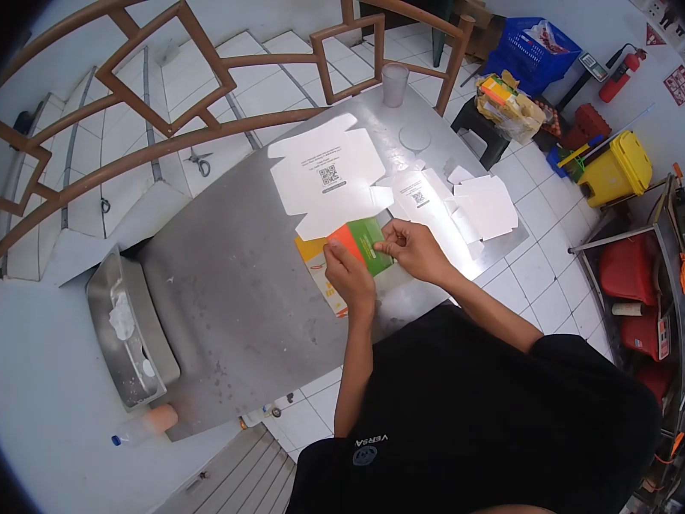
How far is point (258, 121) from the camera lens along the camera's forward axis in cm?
71.2

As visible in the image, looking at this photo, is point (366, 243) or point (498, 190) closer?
point (366, 243)

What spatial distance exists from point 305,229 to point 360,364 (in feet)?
0.799

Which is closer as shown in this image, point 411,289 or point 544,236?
point 411,289

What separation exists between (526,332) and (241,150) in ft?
3.159

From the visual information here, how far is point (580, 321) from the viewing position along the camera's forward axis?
4.212 feet

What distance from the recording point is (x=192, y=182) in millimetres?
820

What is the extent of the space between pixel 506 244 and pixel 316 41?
2.614 ft

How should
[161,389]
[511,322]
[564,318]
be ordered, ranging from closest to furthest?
[511,322] < [161,389] < [564,318]

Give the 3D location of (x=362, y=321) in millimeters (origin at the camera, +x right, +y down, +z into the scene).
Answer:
(33, 106, 421)

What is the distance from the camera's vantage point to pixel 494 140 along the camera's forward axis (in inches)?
43.40

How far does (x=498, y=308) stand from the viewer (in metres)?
0.340

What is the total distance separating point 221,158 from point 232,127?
177 mm

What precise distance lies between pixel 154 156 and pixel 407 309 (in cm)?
85.8

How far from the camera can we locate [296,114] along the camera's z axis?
2.520 feet

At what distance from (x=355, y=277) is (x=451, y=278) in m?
0.148

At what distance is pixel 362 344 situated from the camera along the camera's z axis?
0.421 m

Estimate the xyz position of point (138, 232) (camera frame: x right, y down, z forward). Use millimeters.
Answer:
(-715, -89, 708)

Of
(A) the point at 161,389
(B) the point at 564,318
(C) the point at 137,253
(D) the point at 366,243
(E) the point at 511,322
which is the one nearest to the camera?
(E) the point at 511,322

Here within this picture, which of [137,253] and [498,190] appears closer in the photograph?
[498,190]

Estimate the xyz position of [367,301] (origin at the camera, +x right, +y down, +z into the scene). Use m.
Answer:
(0.041, 0.072, 0.419)

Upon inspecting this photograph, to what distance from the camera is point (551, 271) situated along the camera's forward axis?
1369mm

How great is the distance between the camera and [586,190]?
4.420 ft
